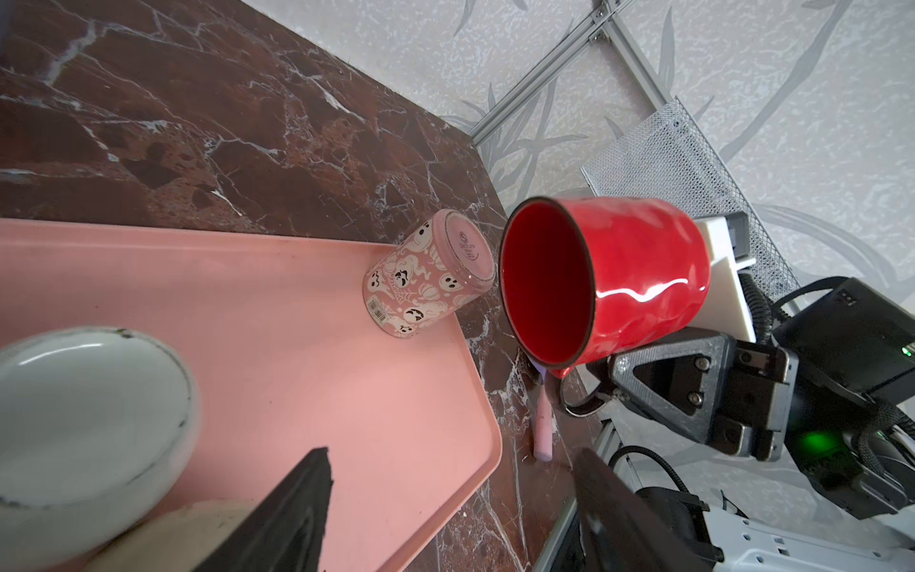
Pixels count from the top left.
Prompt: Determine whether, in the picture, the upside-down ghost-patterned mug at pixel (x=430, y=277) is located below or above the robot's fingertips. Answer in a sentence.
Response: The upside-down ghost-patterned mug at pixel (x=430, y=277) appears above the robot's fingertips in the picture.

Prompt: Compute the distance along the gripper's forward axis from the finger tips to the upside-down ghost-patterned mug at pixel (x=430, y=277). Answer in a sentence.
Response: The along-axis distance from the fingertips to the upside-down ghost-patterned mug at pixel (x=430, y=277) works out to 19.7 centimeters.

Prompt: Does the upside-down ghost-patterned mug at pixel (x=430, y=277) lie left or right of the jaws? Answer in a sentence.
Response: For alignment with the upside-down ghost-patterned mug at pixel (x=430, y=277), the direction of travel is left.

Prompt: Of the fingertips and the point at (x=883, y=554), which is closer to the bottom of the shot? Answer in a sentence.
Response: The point at (x=883, y=554) is nearer the bottom of the shot than the fingertips.

